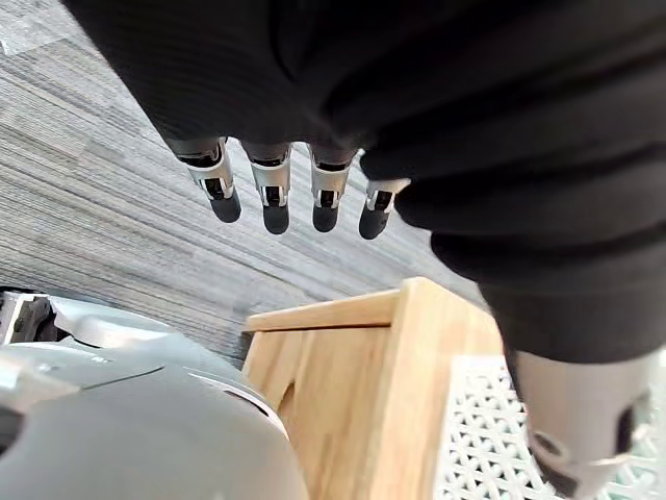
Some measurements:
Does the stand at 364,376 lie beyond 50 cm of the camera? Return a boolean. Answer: False
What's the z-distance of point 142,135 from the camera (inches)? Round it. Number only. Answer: 22
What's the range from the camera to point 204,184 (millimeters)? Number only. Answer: 148
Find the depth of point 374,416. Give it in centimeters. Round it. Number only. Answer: 24
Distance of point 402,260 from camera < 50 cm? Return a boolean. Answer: False
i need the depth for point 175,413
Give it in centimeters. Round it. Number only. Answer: 12
